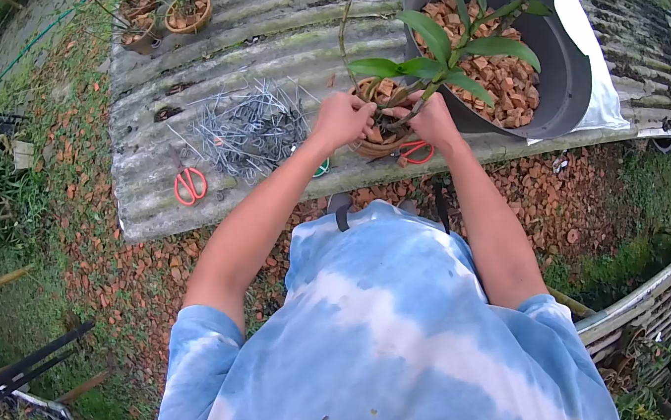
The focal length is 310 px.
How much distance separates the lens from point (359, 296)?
11.25 inches

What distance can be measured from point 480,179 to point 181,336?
1.448 ft

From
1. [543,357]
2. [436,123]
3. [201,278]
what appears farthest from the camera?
[436,123]

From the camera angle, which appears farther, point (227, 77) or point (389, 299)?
point (227, 77)

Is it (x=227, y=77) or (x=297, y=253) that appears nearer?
(x=297, y=253)

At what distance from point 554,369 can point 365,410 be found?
0.584ft

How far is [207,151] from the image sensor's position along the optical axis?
0.773 metres

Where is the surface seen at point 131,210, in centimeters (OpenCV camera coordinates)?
(-63.6, -0.6, 79.9)

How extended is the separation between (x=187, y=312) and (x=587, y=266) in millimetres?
1943

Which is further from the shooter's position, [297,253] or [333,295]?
[297,253]

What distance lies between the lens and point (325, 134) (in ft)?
1.414

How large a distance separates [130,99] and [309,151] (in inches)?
29.99

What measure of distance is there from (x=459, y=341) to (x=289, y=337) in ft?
0.485

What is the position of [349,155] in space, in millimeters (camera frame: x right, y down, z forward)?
(38, -145, 811)

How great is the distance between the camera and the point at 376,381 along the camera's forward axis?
18.5 cm

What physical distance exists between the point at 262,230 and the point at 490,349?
28.7cm

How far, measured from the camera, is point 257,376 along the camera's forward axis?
0.219m

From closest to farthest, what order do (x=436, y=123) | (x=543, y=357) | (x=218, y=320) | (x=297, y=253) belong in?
1. (x=543, y=357)
2. (x=218, y=320)
3. (x=436, y=123)
4. (x=297, y=253)

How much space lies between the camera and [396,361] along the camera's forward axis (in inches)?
7.97

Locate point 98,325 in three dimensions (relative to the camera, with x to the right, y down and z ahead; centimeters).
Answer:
(-142.6, 67.2, 132.4)

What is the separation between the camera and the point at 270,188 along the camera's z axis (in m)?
0.396

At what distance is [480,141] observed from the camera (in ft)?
2.679

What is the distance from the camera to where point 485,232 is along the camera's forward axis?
396 mm
